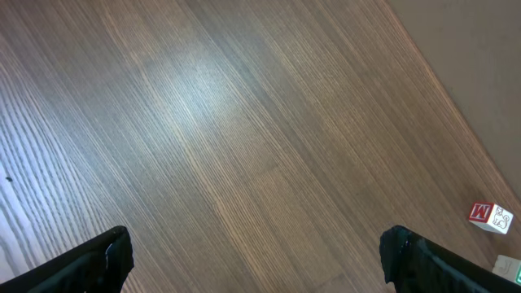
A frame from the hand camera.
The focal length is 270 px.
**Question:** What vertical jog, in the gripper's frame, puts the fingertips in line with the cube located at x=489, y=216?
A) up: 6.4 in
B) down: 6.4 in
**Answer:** B) down: 6.4 in

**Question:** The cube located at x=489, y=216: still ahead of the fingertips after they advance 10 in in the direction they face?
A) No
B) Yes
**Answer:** A) No

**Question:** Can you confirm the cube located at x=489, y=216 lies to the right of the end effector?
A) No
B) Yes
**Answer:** B) Yes

